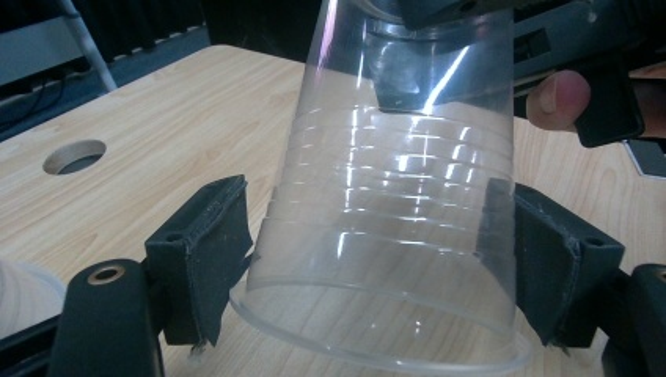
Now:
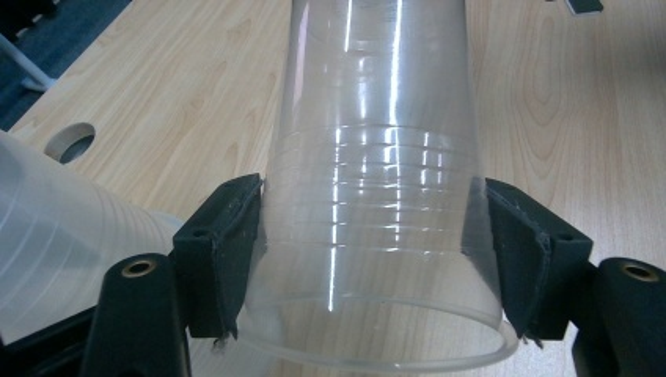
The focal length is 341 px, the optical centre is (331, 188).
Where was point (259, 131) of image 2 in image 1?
[261, 201]
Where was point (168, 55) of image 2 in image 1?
[208, 102]
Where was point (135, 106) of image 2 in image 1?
[154, 139]
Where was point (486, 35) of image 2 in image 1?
[536, 169]
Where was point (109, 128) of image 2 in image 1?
[119, 152]
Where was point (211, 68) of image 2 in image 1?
[242, 124]
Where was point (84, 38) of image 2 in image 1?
hidden
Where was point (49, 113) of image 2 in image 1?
[75, 123]
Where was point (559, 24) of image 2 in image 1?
[625, 180]
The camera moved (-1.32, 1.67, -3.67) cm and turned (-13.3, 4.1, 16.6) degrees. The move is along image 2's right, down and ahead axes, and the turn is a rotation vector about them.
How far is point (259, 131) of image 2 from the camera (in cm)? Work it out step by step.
Match in image 1: (261, 201)
Lens distortion: small
Without the rotation = (261, 201) rotated by (13.3, -4.1, -16.6) degrees = (230, 146)
Disparity in x = 230 - 259 = -29 px
Pixels from centre = 230 - 331 = -101 px
Depth = (focal length * move right - pixels from centre * move ahead) / disparity = (341 * (-1.32) - (-101) * (-3.67)) / (-29) = (-450.12 - 370.67) / (-29) = -820.79 / (-29) = 28.3 cm
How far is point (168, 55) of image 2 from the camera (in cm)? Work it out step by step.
Match in image 1: (208, 102)
Lens distortion: small
Without the rotation = (208, 102) rotated by (13.3, -4.1, -16.6) degrees = (135, 56)
Disparity in x = 135 - 168 = -33 px
Pixels from centre = 135 - 331 = -196 px
Depth = (focal length * move right - pixels from centre * move ahead) / disparity = (341 * (-1.32) - (-196) * (-3.67)) / (-33) = (-450.12 - 719.32) / (-33) = -1169.44 / (-33) = 35.4 cm
